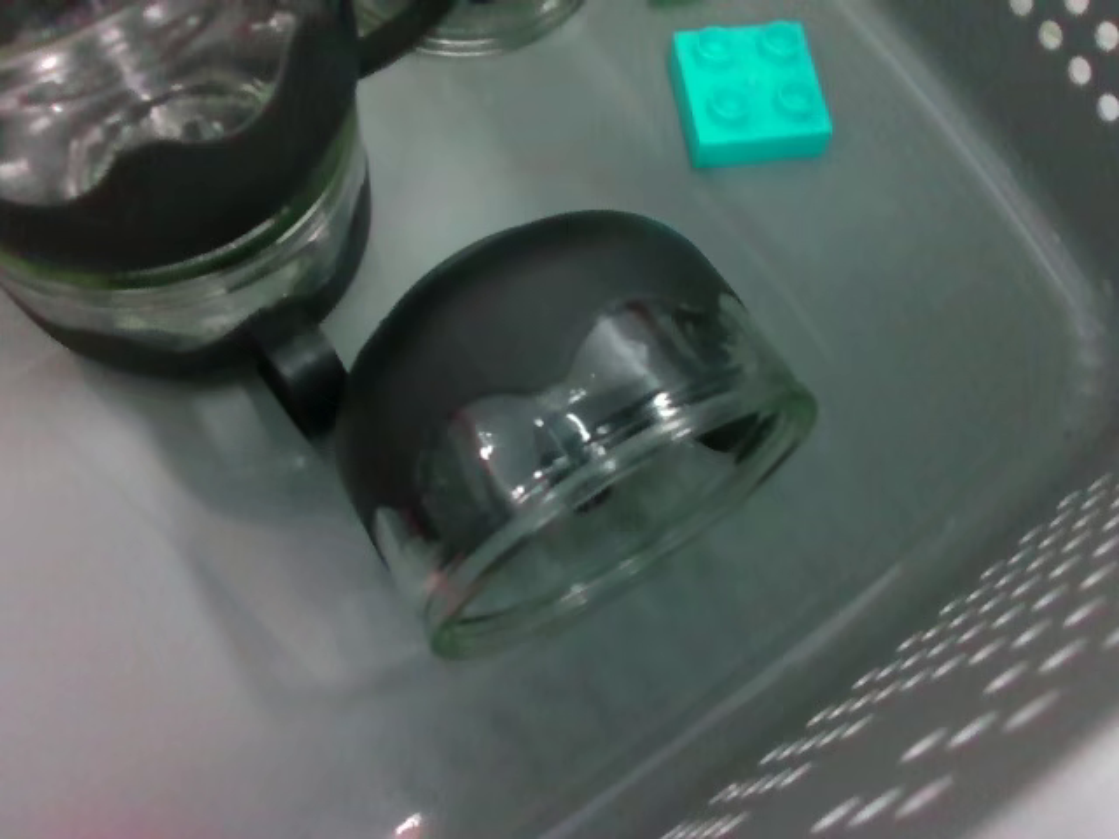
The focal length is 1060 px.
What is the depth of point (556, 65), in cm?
25.1
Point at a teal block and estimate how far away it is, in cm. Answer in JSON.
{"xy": [750, 91], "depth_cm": 24.2}
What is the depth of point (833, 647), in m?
0.207
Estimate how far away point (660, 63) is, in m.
0.253
